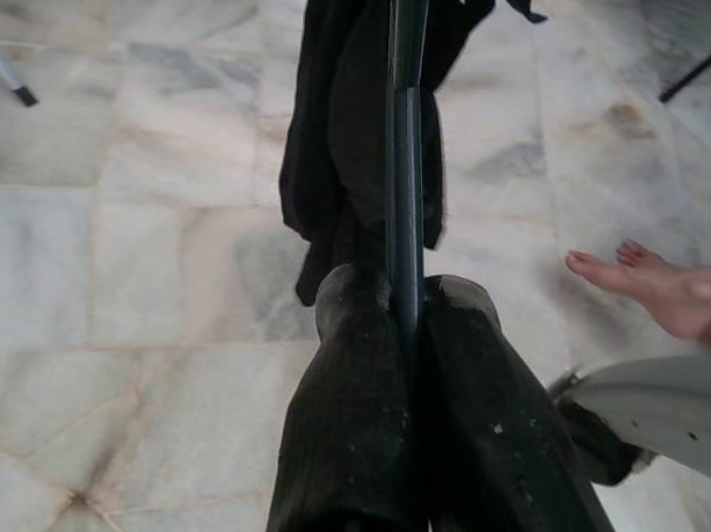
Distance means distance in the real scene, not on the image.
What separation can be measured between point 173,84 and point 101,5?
9.36 inches

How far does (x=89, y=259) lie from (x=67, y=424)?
261mm

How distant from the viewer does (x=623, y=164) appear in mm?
992

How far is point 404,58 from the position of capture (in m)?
0.087

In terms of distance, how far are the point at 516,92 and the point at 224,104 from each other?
2.020 ft

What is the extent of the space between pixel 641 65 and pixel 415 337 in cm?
132.2

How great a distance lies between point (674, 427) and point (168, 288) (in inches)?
27.88

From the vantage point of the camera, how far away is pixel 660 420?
0.322 m

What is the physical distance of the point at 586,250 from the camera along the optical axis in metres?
0.907

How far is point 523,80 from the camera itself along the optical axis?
1025 mm

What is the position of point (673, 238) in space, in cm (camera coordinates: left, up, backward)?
(-65.4, 5.7, -95.0)

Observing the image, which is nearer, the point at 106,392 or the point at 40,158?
the point at 106,392

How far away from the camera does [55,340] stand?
0.735m

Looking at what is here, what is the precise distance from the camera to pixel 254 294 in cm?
79.5

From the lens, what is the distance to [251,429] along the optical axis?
72.8 cm

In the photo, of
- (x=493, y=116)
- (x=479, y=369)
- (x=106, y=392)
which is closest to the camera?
(x=479, y=369)

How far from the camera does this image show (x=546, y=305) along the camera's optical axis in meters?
0.857

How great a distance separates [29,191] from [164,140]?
23.9 cm

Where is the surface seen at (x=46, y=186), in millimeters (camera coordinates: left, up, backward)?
(535, 139, -823)

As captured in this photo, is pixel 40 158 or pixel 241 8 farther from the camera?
pixel 241 8

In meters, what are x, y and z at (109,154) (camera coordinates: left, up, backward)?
(0.442, 0.200, -0.851)

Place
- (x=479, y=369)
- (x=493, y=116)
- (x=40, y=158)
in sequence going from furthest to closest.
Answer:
(x=493, y=116) → (x=40, y=158) → (x=479, y=369)
